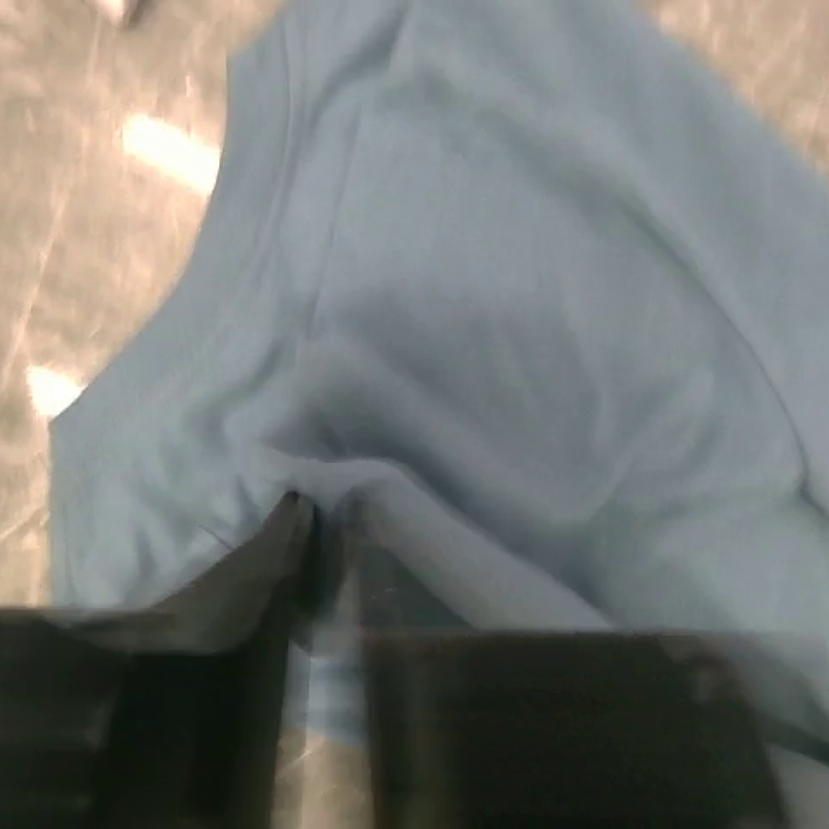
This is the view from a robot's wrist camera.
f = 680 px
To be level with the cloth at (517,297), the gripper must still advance 12 cm.
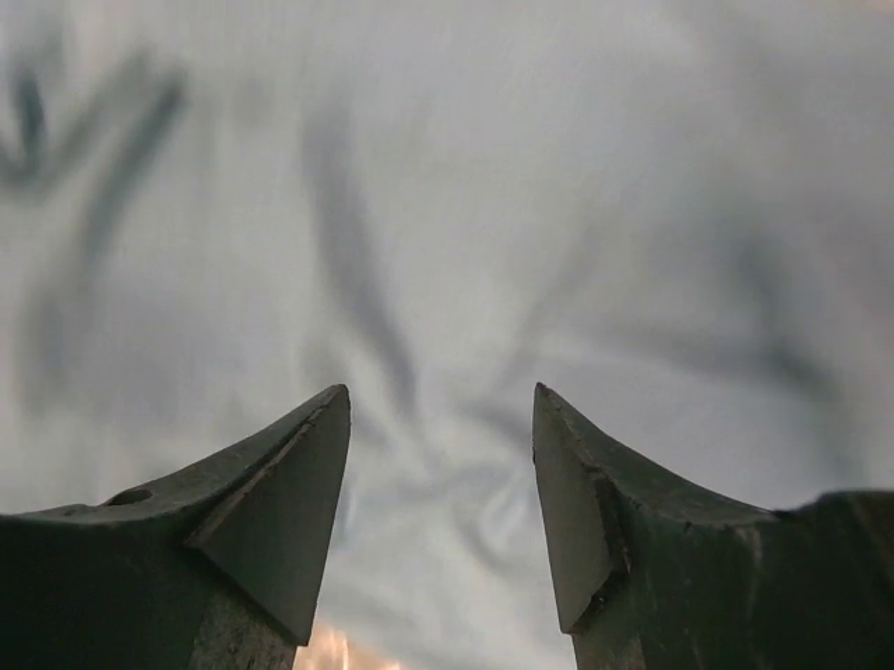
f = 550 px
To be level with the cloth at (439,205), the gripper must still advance 11 cm.
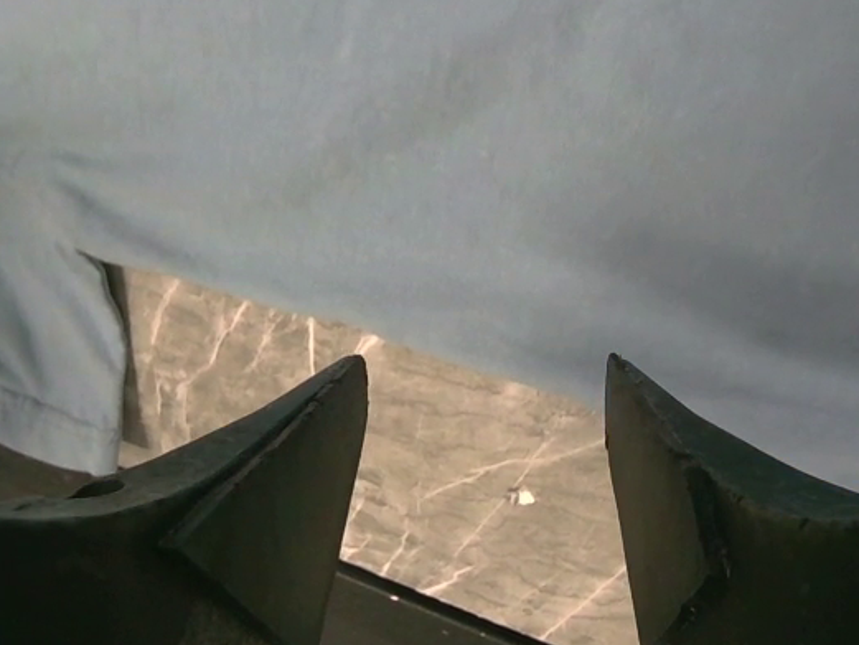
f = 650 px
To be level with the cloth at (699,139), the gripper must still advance 6 cm.
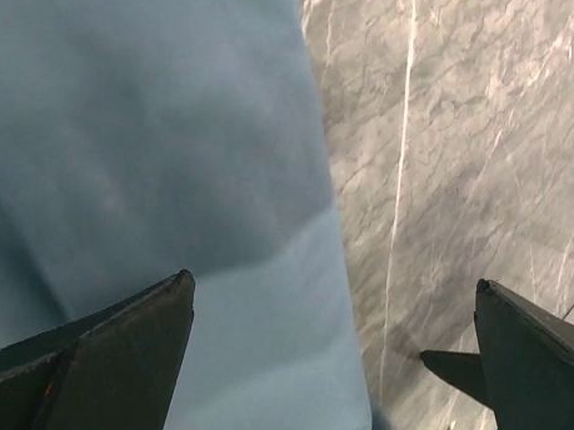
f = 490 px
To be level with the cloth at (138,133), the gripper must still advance 3 cm.
